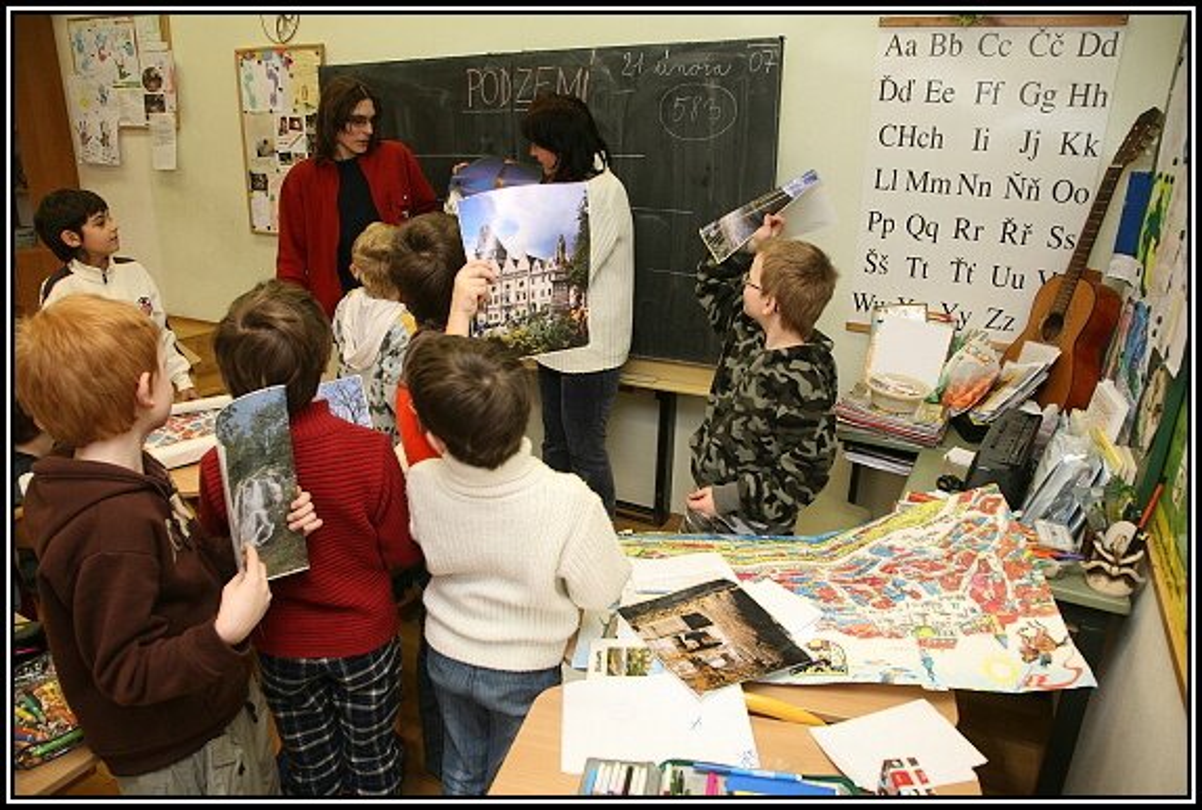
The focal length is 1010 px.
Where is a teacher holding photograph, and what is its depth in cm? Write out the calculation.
Position in the image: (610, 296)
Edge pixels: (576, 99), (610, 513)
Size in pixels = sqrt((610 - 576)**2 + (513 - 99)**2) = 415 px
Real size ~ 141.0 cm
Depth = focal length * real size / size in pixels = 1010 * 141.0 / 415 = 343.2 cm
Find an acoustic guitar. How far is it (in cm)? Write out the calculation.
Position in the image: (1081, 296)
Edge pixels: (1050, 402), (1148, 109)
Size in pixels = sqrt((1148 - 1050)**2 + (402 - 109)**2) = 309 px
Real size ~ 86.2 cm
Depth = focal length * real size / size in pixels = 1010 * 86.2 / 309 = 281.8 cm
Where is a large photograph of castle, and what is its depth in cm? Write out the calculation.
Position in the image: (532, 264)
Edge pixels: (522, 187), (543, 352)
Size in pixels = sqrt((543 - 522)**2 + (352 - 187)**2) = 166 px
Real size ~ 35.9 cm
Depth = focal length * real size / size in pixels = 1010 * 35.9 / 166 = 218.4 cm
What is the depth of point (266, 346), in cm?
173.4
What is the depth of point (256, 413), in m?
1.565
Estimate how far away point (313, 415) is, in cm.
181.3
